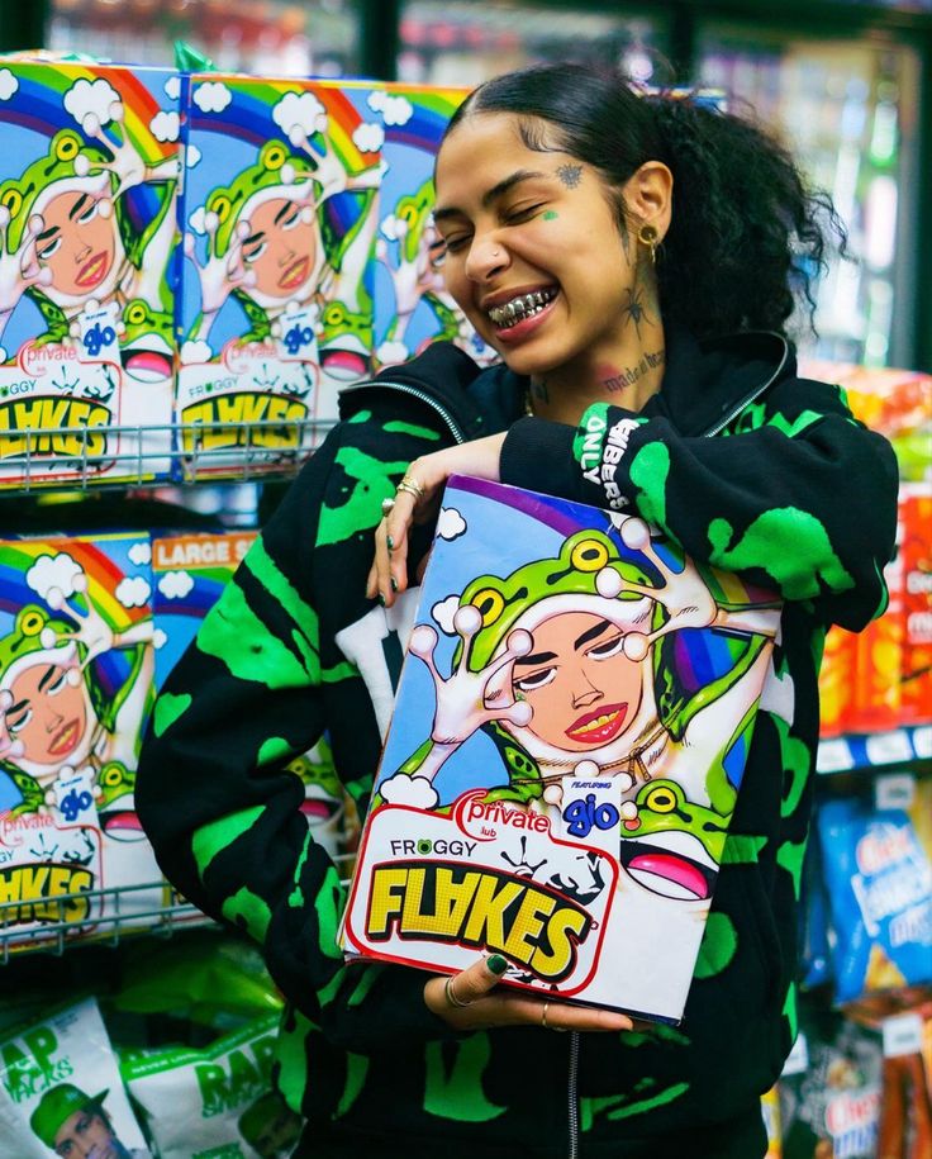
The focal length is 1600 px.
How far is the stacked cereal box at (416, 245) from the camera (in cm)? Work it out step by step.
Edge pixels: (395, 82), (413, 356)
True size ≈ 30.4 cm
Apparent size = √((413 − 395)² + (356 − 82)²) = 275 px
Depth = focal length × true size / apparent size = 1600 × 30.4 / 275 = 176.9 cm
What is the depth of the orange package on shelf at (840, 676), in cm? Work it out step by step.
Edge pixels: (840, 629), (832, 737)
True size ≈ 15.3 cm
Apparent size = √((840 − 832)² + (737 − 629)²) = 108 px
Depth = focal length × true size / apparent size = 1600 × 15.3 / 108 = 226.7 cm
